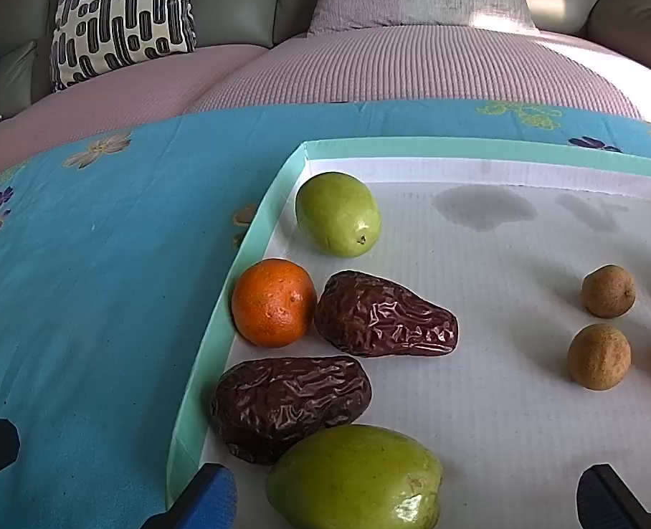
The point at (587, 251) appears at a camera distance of 20.8 cm.
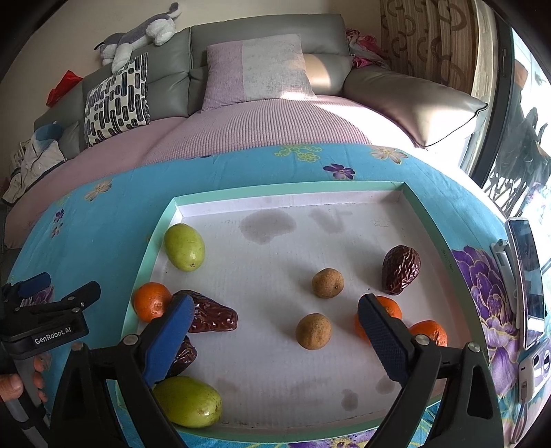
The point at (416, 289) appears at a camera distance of 16.3 cm.
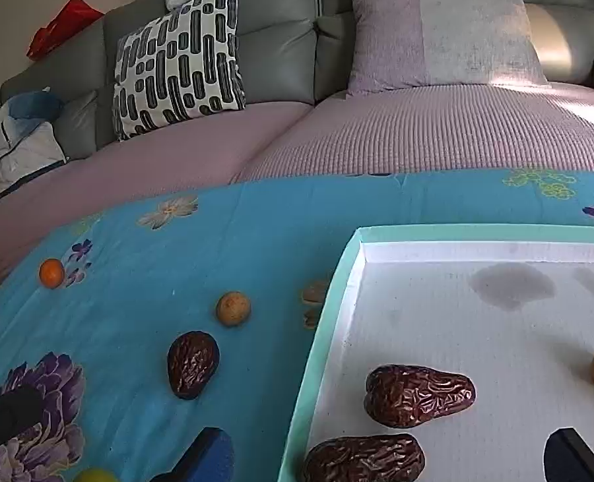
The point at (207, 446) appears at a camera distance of 9.5 cm.
